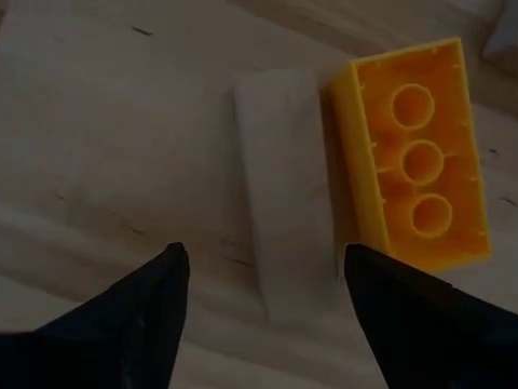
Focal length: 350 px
> How far is the yellow three-stud brick @ <421, 157> from where the fingertips are?
Around 55 millimetres to the yellow three-stud brick @ <421, 157>.
> Distance the end effector must still advance to draw level with the tan wooden block @ <285, 205>?
12 millimetres from the fingertips.
> how far should the hand go to the side and up or down to be in front of the tan wooden block @ <285, 205>
About 5 millimetres to the right and 13 millimetres up.
